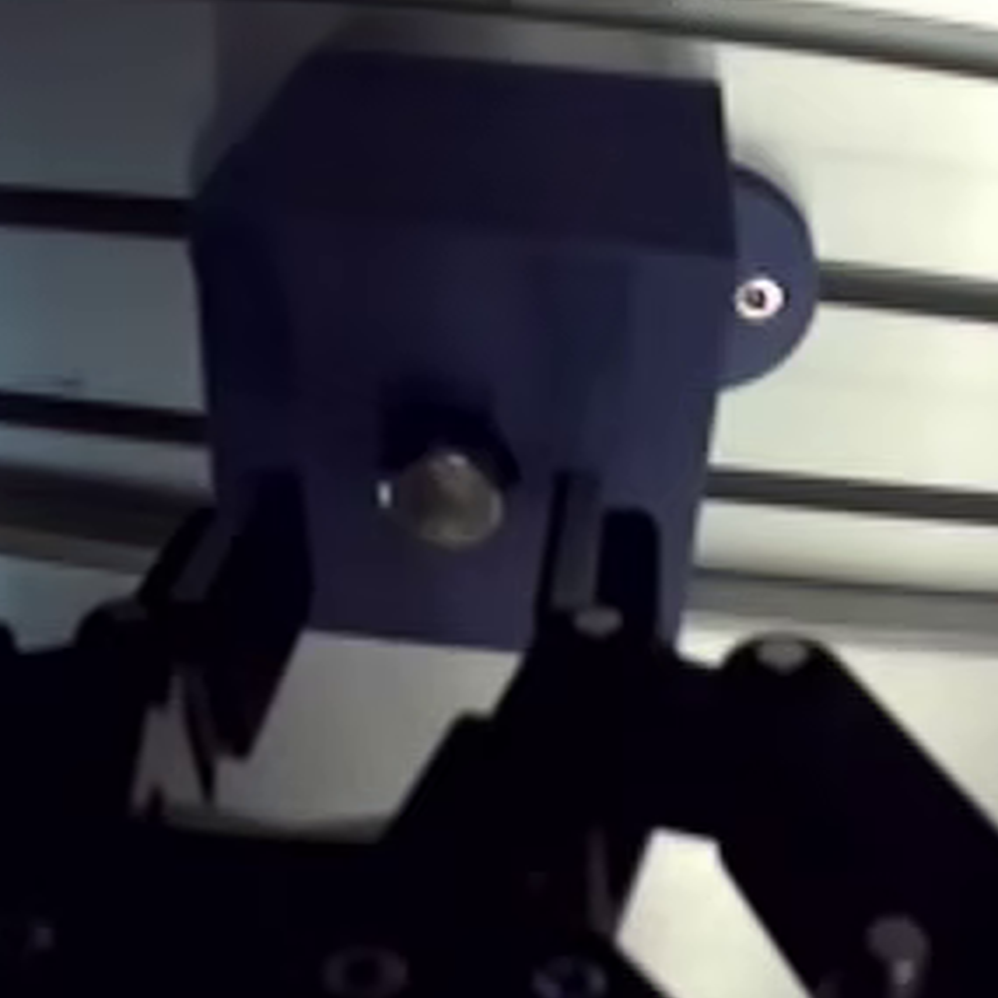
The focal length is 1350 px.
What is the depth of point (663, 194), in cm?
18.4
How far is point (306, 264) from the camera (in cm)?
16.6
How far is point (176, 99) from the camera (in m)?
0.235
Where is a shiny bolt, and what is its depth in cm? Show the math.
Position in the image: (446, 502)
Edges: (412, 466), (486, 540)
Size in the image = sqrt((486 - 412)**2 + (540 - 466)**2) = 105 px
True size ~ 1.4 cm
Distance = focal length * true size / size in the image = 1350 * 1.4 / 105 = 18.0 cm
